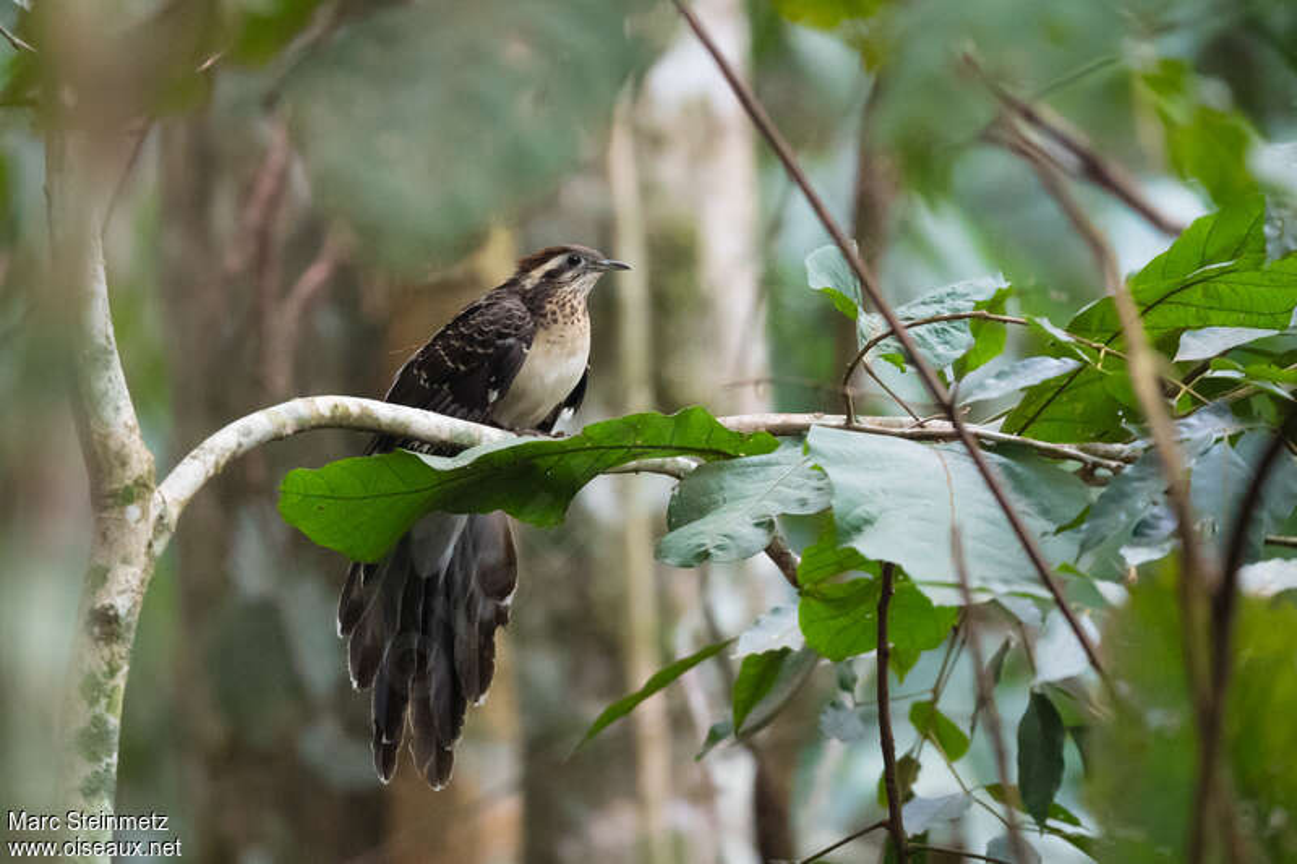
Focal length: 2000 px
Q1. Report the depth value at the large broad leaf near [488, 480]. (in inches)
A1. Somewhere near 33.4in.

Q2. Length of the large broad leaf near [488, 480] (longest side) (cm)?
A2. Around 20.8cm long.

